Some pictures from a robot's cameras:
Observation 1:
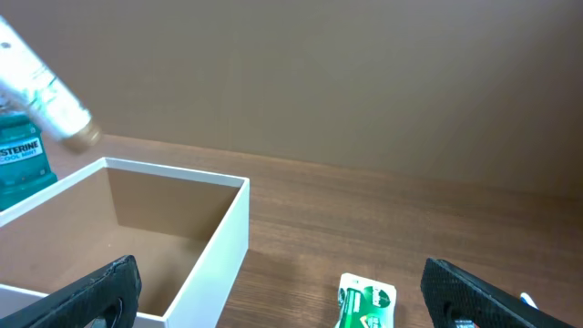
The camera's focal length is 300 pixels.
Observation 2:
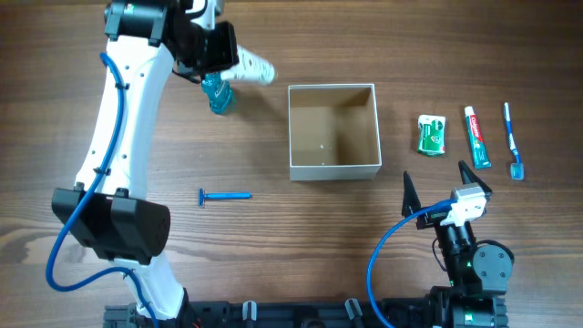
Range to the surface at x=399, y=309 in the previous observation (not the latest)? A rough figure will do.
0.31 meters
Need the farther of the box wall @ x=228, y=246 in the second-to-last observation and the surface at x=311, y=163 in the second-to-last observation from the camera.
The surface at x=311, y=163 in the second-to-last observation
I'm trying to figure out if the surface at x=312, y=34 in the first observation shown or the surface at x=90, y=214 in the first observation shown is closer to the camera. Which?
The surface at x=90, y=214 in the first observation shown
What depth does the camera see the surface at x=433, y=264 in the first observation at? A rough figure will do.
0.09 meters
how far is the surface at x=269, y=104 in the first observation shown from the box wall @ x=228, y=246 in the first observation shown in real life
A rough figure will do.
0.38 meters
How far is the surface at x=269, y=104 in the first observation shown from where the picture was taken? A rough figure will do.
0.60 meters
